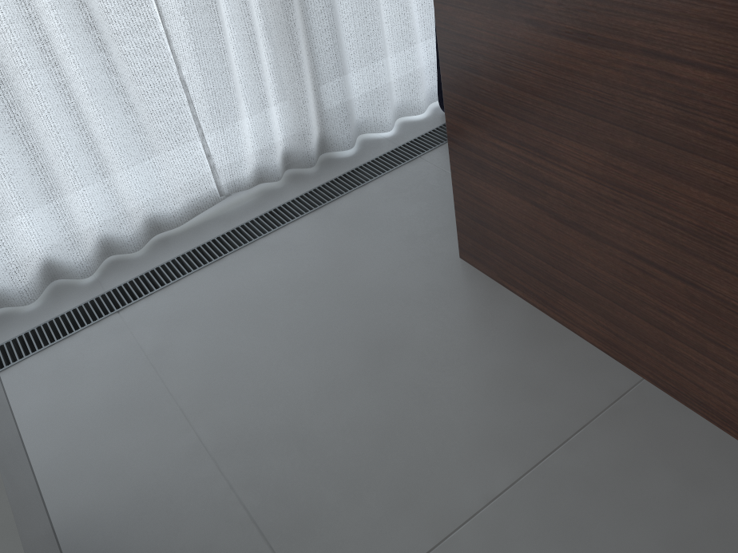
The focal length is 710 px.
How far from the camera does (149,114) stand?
197 cm

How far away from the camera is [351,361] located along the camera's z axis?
1655 mm

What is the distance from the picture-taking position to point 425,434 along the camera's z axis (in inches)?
57.8

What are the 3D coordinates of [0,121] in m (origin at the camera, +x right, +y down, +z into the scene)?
(-0.92, -0.39, 1.74)

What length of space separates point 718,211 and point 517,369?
1.92 ft

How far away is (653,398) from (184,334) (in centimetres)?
111

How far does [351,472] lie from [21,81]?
1.25 meters

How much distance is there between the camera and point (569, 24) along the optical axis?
1175 mm

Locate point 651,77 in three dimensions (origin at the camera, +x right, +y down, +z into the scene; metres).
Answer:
(0.45, -0.32, 1.09)

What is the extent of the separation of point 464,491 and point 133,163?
4.26 ft

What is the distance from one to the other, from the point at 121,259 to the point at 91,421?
2.05ft

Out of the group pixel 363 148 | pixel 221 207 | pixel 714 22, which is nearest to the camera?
pixel 714 22

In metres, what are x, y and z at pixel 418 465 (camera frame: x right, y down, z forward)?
(0.10, 0.37, 1.42)

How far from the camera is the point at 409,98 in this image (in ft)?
8.14

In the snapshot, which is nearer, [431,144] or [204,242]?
[204,242]

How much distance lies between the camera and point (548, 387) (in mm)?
1510

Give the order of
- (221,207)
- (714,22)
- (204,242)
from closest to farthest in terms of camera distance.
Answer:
1. (714,22)
2. (204,242)
3. (221,207)

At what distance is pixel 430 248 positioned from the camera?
193 cm

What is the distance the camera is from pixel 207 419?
1.59 m

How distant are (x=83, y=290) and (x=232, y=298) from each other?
472mm

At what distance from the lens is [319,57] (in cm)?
220

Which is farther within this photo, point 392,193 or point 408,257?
point 392,193
